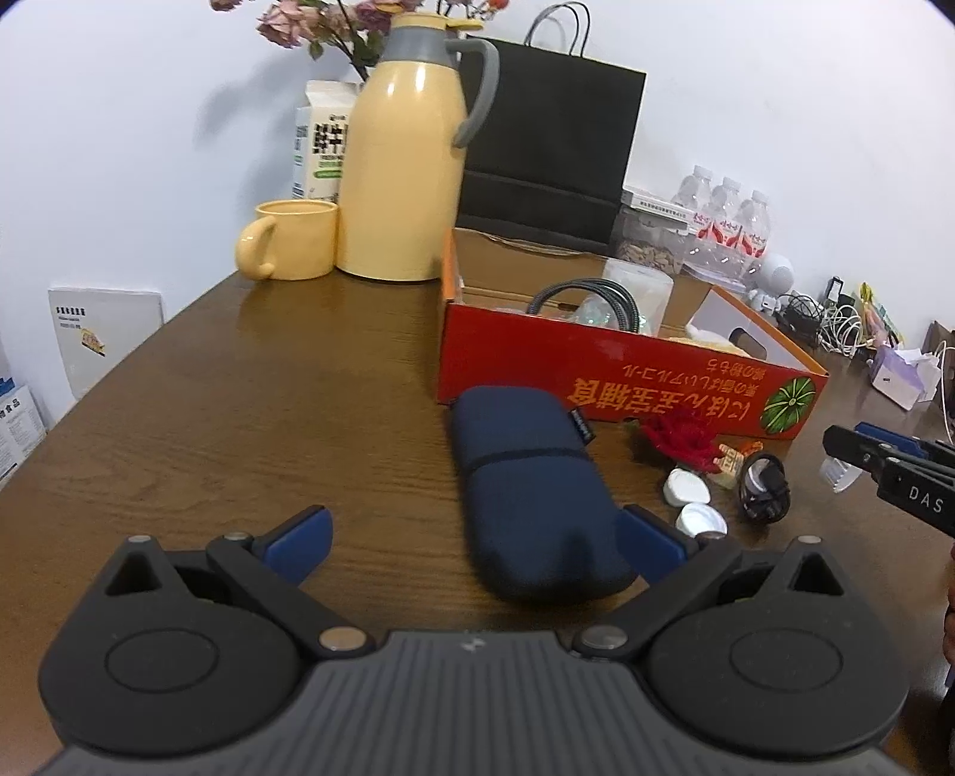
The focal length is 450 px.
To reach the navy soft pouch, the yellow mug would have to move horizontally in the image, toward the right.
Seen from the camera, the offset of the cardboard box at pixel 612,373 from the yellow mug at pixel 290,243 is 0.282 metres right, 0.146 metres down and 0.142 metres back.
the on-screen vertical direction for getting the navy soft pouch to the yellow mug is up
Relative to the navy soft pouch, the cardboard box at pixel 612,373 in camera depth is farther.
